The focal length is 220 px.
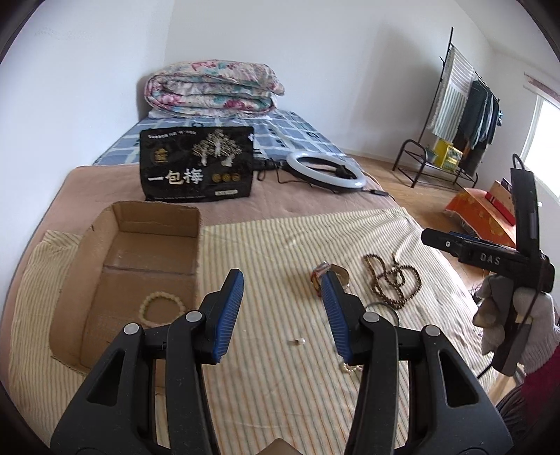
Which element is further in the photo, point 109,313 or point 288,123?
point 288,123

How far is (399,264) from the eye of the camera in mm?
390

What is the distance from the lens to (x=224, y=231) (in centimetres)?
36.9

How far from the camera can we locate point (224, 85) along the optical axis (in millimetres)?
927

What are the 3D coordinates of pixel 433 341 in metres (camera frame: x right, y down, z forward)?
(0.055, 0.044, 0.054)

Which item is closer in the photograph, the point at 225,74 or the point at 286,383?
the point at 286,383

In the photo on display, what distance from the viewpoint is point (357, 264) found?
368mm

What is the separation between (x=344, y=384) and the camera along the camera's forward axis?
7.89 inches

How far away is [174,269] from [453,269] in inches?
24.32

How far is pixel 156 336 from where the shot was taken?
0.065m

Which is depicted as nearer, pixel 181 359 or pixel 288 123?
pixel 181 359

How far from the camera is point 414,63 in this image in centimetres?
138.3

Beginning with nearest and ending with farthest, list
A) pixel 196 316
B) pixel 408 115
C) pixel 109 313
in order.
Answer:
pixel 196 316, pixel 109 313, pixel 408 115

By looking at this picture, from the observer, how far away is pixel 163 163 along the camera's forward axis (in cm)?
36.3

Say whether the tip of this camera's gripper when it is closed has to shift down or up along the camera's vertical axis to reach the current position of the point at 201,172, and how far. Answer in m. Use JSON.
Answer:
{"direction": "up", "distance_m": 0.130}

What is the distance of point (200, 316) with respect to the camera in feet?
0.256

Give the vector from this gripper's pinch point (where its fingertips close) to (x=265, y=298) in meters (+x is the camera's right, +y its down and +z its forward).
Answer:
(-0.021, 0.073, 0.154)

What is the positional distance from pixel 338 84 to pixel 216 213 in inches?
65.48

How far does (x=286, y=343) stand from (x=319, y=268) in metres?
0.125

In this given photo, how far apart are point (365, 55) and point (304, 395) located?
2.077 m

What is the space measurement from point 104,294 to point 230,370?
200 millimetres

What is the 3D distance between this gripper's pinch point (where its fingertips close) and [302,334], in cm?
16.8

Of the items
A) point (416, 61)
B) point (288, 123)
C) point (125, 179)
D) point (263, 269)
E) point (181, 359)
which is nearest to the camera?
point (181, 359)

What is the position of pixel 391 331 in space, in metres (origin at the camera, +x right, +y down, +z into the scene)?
(0.041, 0.041, 0.064)

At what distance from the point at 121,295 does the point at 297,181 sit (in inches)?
18.26

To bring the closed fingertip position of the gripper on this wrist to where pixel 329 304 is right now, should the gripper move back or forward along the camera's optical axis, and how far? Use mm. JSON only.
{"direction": "back", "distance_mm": 36}

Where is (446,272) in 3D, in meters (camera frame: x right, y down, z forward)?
(0.396, 0.124, 0.394)
